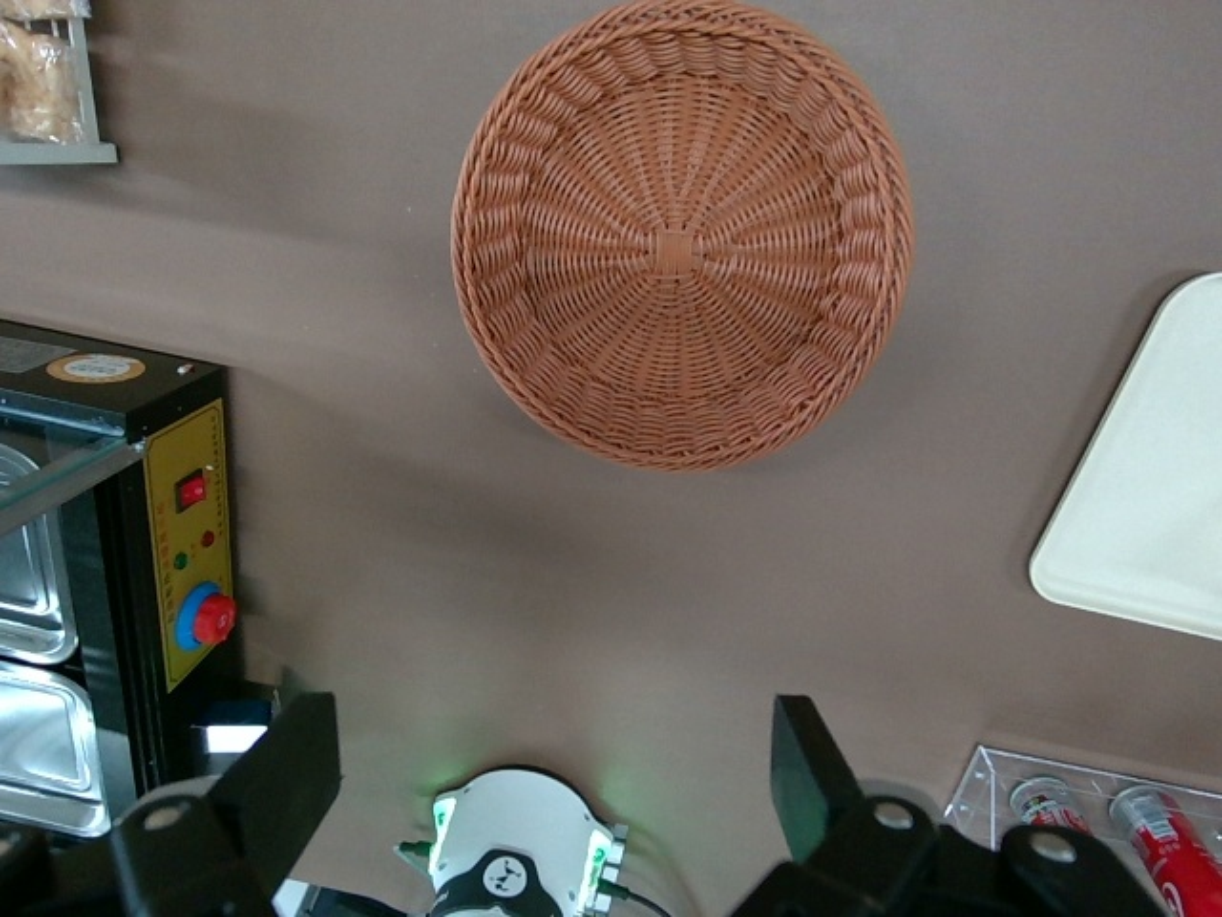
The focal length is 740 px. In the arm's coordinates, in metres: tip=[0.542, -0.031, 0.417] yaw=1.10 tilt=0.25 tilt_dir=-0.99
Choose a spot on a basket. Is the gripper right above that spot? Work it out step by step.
Basket: at (682, 232)
Spot straight below the gripper: (665, 331)
Gap right in the picture ≈ 0.011 m
Gap up in the picture ≈ 0.069 m
Picture right, in the arm's axes = (cos(yaw), sin(yaw)) = (cos(1.10), sin(1.10)) = (0.454, 0.891)
Picture up, in the arm's axes = (-sin(yaw), cos(yaw)) = (-0.891, 0.454)
Move = gap right * picture right + gap up * picture up = 0.011 * (0.454, 0.891) + 0.069 * (-0.891, 0.454) = (-0.056, 0.041) m
Target = tip + move = (0.542, -0.031) + (-0.056, 0.041) = (0.486, 0.010) m
Distance to move = sqrt((-0.056)^2 + 0.041^2) = 0.069 m
Lined up (within 0.02 m)? 0.069 >= 0.02, so no
